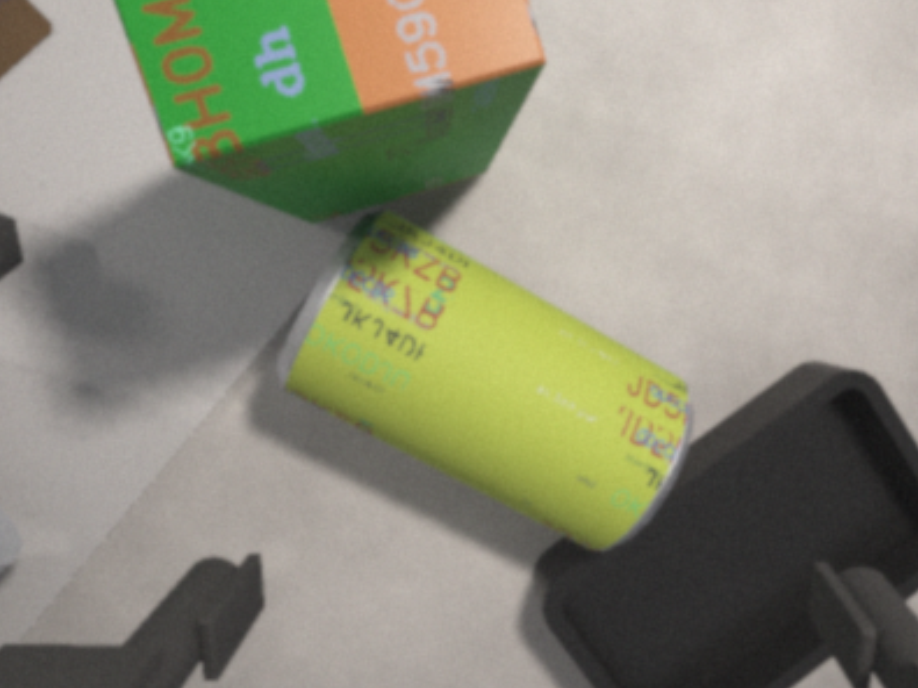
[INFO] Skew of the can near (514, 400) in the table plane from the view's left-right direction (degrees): 29
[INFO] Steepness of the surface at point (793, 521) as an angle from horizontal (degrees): 0
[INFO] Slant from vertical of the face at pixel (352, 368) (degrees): 68
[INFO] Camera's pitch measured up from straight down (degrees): 6
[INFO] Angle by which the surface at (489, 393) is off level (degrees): 0
